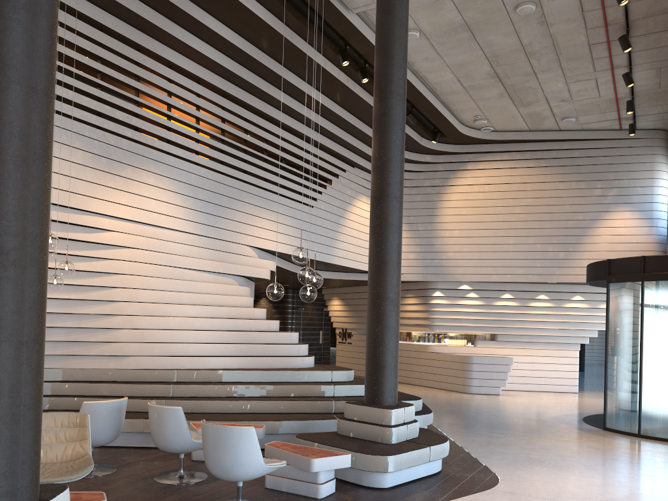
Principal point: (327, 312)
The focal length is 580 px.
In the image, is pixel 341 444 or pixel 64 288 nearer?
pixel 341 444

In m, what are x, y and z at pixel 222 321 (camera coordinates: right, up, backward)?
(-1.53, -0.12, -8.41)

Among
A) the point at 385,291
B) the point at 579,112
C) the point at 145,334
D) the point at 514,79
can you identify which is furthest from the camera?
the point at 579,112

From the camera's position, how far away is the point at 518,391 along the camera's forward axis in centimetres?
1460

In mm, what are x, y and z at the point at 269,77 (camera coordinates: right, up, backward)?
(-956, 3854, -9441)

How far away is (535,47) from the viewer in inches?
366

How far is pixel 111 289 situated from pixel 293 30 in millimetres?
4667

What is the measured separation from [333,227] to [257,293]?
8.07 metres

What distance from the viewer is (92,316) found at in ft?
24.5

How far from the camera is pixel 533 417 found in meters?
10.5

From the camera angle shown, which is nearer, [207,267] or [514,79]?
[207,267]

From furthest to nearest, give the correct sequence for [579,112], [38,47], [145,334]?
1. [579,112]
2. [145,334]
3. [38,47]

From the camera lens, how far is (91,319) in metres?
7.45

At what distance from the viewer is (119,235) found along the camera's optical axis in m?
7.50

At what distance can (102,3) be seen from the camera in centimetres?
701

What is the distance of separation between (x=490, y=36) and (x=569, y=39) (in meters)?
1.24

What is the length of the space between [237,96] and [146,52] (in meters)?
1.79

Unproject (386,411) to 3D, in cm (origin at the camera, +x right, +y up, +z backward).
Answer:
(63, -104, -609)

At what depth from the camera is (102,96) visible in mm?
7188

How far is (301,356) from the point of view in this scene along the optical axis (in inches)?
350

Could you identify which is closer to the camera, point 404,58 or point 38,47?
point 38,47

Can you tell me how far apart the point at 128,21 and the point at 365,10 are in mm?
3217

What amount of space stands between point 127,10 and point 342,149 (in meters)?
5.94
